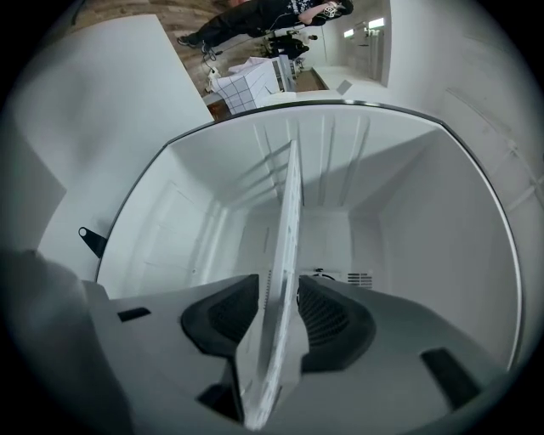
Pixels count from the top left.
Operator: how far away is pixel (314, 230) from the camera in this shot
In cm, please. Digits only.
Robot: 26.1
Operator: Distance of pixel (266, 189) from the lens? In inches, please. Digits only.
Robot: 8.8
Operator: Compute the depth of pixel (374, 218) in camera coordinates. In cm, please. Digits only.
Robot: 23.5
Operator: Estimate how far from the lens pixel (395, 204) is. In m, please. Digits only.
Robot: 0.177
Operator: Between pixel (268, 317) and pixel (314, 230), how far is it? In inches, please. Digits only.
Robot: 8.2
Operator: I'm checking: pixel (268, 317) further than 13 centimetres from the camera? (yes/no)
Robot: No.
